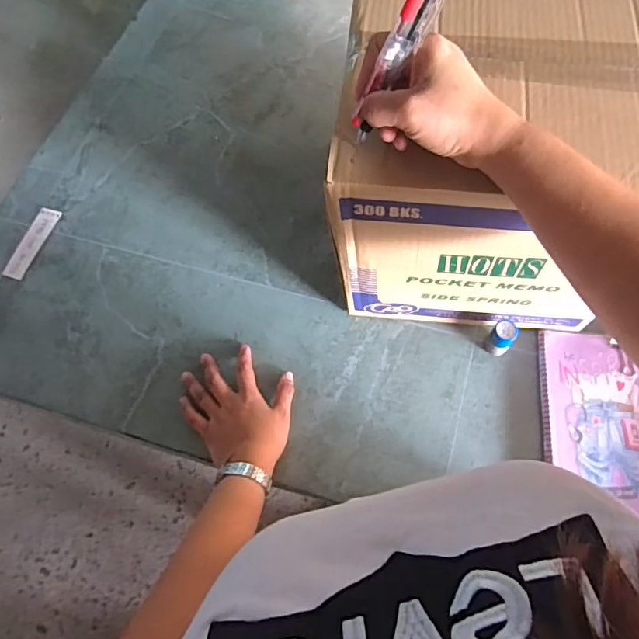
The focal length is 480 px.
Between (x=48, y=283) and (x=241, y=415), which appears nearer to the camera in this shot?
(x=241, y=415)

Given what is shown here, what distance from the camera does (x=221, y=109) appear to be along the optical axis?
793mm

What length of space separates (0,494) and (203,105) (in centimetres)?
122.8

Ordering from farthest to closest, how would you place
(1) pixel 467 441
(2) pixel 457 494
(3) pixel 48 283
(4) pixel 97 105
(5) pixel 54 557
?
(5) pixel 54 557 → (4) pixel 97 105 → (3) pixel 48 283 → (1) pixel 467 441 → (2) pixel 457 494

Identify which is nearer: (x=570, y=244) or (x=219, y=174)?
(x=570, y=244)

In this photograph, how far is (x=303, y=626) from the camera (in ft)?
0.820

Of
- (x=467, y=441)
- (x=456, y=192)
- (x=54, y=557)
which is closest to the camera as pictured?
(x=456, y=192)

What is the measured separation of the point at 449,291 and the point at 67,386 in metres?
0.493

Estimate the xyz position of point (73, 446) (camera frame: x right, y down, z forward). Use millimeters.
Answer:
(-688, 352, 1501)

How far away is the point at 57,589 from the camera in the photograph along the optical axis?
4.463ft

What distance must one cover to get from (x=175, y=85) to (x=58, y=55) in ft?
5.526

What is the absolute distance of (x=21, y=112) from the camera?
6.581ft

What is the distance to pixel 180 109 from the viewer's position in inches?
31.49

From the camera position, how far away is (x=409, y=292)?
543 millimetres

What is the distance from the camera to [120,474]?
142.2cm

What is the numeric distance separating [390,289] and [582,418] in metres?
0.278

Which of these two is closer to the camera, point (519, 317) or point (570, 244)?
point (570, 244)

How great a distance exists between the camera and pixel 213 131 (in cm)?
77.9

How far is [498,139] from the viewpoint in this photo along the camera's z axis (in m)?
0.307

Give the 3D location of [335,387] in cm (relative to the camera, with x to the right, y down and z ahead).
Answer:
(2.3, 8.4, 62.2)

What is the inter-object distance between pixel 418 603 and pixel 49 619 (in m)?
1.414

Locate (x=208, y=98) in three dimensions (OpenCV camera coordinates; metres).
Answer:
(-0.184, -0.371, 0.800)

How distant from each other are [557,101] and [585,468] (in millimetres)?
406
